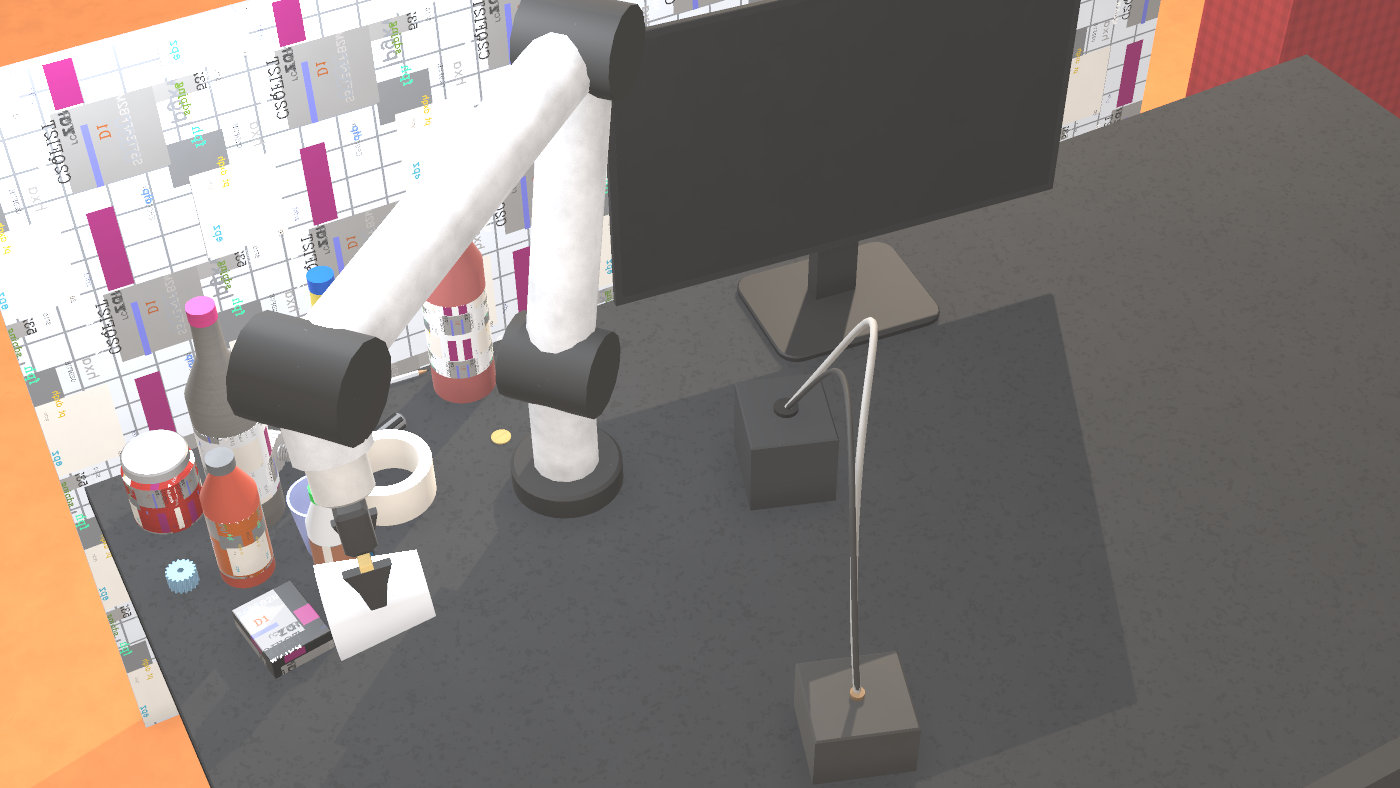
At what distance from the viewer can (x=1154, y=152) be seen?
2575 mm

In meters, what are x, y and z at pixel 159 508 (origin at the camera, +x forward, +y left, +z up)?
(2.030, 0.589, -0.125)

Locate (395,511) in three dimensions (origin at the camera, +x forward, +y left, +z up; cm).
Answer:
(206.0, 33.7, -13.0)

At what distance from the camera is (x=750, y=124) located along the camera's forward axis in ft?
6.885

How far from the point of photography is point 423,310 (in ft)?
7.039

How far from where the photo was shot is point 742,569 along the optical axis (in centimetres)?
202.1

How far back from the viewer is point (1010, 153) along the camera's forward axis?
2.288 metres

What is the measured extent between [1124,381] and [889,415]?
0.957ft

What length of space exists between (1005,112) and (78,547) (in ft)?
5.937

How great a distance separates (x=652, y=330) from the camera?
2.311m

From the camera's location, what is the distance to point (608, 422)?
2191 millimetres

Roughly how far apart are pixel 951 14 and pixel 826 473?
0.540m

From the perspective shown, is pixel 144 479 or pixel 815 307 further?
pixel 815 307

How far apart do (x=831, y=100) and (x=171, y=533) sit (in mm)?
884

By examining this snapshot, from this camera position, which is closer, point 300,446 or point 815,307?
point 300,446

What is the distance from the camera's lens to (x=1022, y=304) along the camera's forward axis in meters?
2.341

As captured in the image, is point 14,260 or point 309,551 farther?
point 14,260
